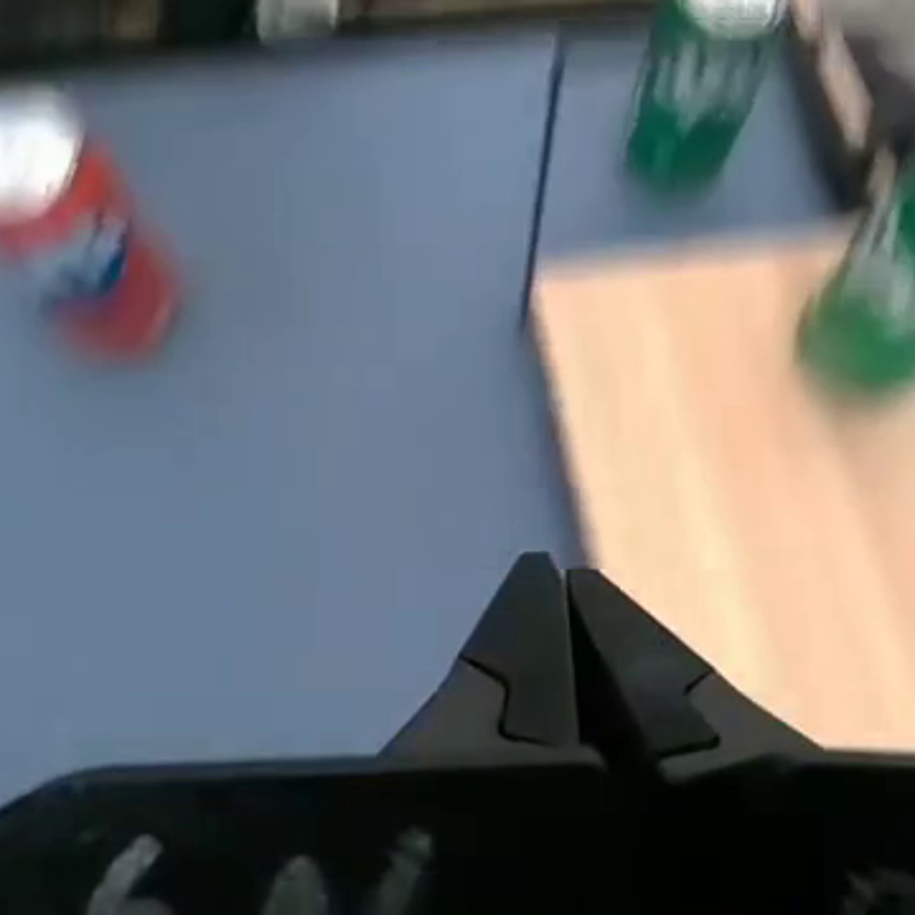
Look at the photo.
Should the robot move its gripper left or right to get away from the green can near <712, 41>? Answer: Left
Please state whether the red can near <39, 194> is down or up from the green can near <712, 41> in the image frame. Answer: Down
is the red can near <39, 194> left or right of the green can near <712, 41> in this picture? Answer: Left
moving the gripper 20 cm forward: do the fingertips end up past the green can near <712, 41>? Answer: No
